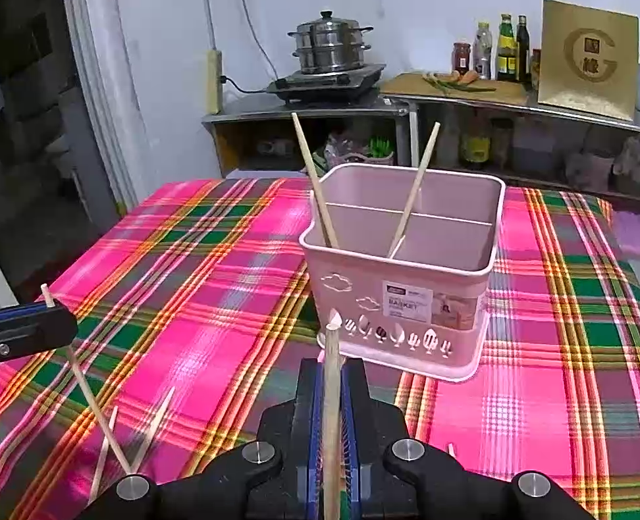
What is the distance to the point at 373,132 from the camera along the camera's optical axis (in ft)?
4.106

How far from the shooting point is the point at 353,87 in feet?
3.782

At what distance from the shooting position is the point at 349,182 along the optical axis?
1.164 feet

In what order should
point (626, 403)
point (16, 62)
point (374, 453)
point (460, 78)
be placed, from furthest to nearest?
point (16, 62) > point (460, 78) > point (626, 403) > point (374, 453)

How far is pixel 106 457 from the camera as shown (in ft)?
0.906

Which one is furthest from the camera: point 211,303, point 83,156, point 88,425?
point 83,156

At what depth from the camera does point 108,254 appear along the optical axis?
562mm

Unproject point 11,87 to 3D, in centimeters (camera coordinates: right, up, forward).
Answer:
(-228.6, 129.3, 214.4)

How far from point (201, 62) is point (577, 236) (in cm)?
130.3

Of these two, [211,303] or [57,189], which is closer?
[211,303]

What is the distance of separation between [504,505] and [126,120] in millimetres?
1341

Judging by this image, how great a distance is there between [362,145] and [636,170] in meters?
1.005

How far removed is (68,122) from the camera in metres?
1.634

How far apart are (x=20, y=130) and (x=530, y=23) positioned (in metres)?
3.304

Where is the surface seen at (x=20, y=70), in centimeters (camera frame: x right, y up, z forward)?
(-221.0, 140.9, 213.3)

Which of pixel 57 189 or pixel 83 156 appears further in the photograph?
pixel 57 189

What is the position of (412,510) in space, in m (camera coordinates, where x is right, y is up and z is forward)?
(0.017, -0.046, 0.064)

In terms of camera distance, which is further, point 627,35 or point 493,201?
point 627,35

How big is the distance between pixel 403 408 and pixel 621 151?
1.413m

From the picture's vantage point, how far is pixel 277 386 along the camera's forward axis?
0.324m

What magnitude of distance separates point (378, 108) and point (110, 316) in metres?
0.952

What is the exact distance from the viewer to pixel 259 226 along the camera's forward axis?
1.859 feet

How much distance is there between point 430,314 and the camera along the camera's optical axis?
0.936 feet
